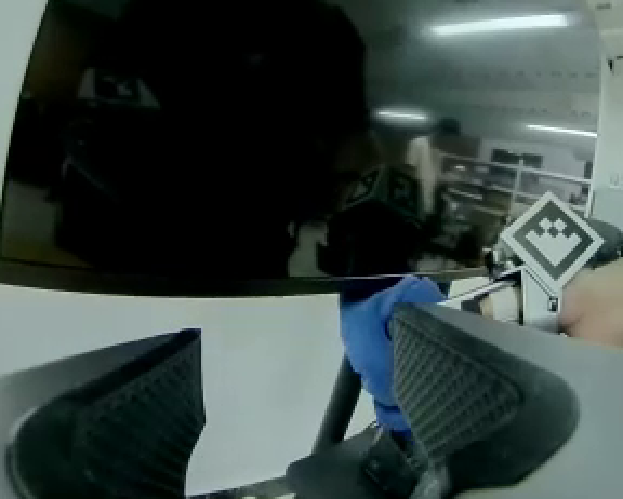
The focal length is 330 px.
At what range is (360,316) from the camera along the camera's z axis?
28.4 centimetres

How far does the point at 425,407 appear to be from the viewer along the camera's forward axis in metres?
0.093

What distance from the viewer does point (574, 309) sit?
0.747ft

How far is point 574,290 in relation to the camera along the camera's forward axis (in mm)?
226

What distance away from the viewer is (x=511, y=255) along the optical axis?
25.6 cm

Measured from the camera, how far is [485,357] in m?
0.070

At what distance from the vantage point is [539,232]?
0.796 feet
